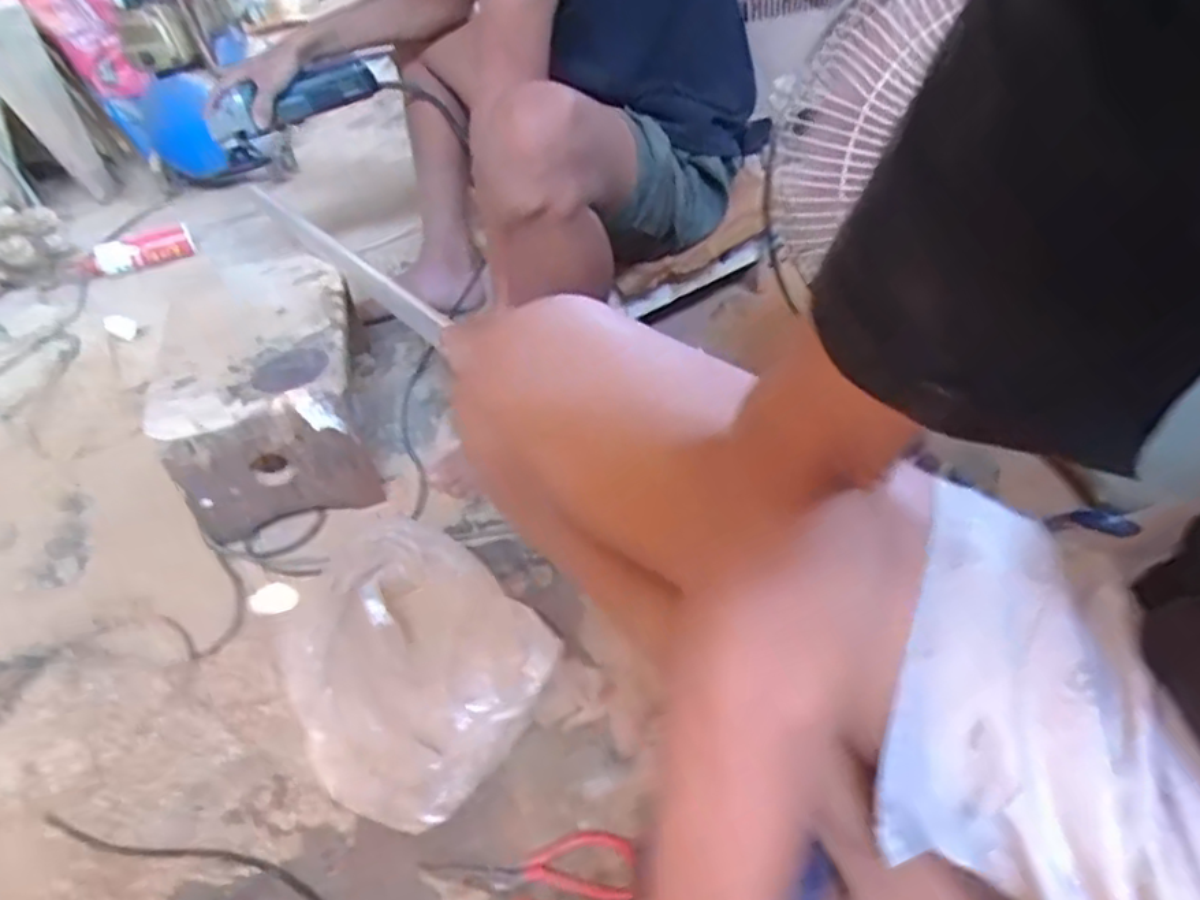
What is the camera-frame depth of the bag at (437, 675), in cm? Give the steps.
Opposite edges: (495, 577), (315, 773)
True span across the view ≈ 27.1 cm
Span in pixels = √((495 − 315)² + (773 − 577)²) = 266 px
Focal length ≈ 830 px
Depth = focal length × true span / span in pixels = 830 × 27.1 / 266 = 84.6 cm
